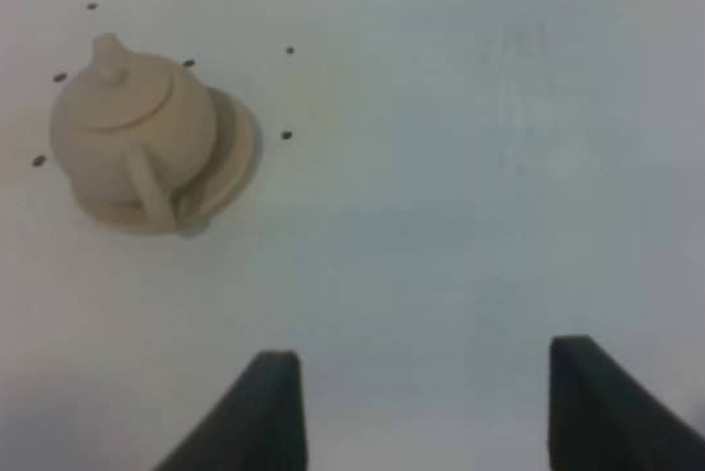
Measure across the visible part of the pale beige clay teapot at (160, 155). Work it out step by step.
Physical span ~ 10.4 cm
Opposite edges: (61, 91), (226, 199)
Apparent span = sqrt((226 - 61)**2 + (199 - 91)**2) = 197 px
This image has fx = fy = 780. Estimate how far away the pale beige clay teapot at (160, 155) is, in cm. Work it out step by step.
Distance = focal length * physical span / apparent span = 780 * 10.4 / 197 = 41.2 cm
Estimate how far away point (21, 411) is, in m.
0.41
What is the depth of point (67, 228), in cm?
47.9
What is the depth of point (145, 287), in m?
0.45
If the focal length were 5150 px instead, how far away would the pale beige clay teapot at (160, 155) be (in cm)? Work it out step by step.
Distance = focal length * physical span / apparent span = 5150 * 10.4 / 197 = 271.9 cm
